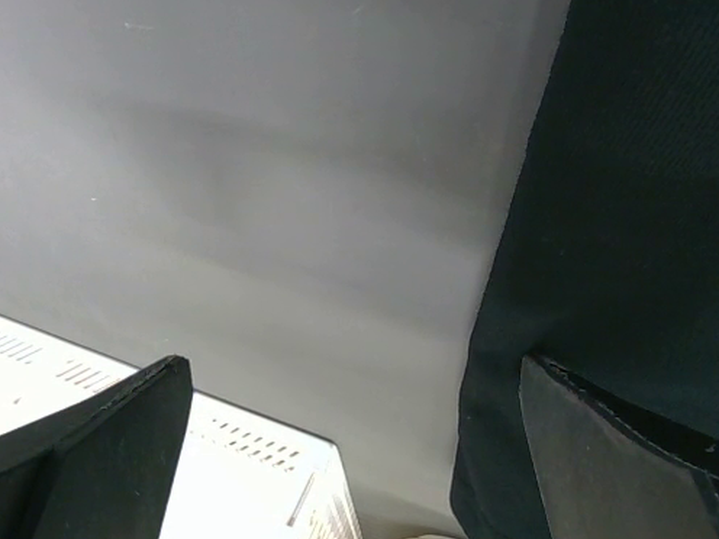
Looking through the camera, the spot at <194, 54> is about 12.0 cm away.
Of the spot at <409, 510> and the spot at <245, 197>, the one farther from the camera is the spot at <409, 510>.
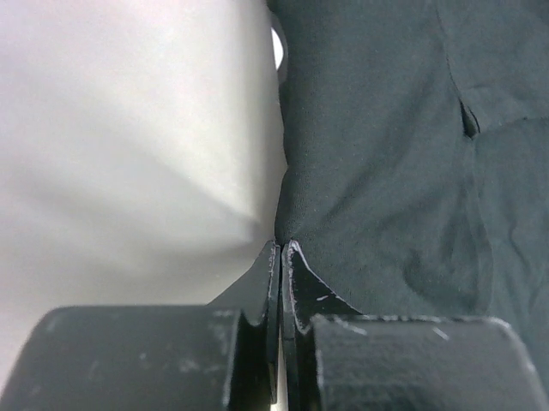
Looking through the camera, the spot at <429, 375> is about 3.0 cm away.
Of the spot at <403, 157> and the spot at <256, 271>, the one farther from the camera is the spot at <403, 157>.
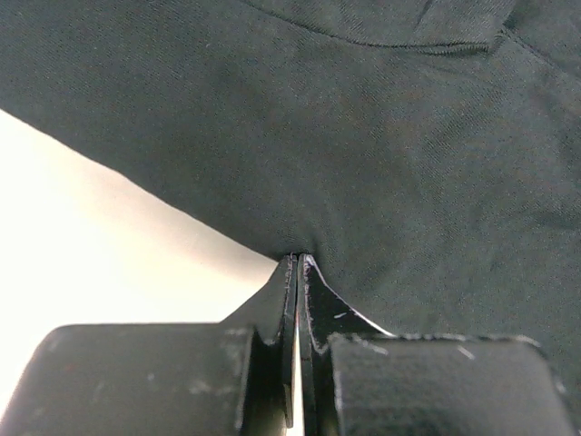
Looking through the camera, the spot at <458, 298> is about 14.9 cm away.
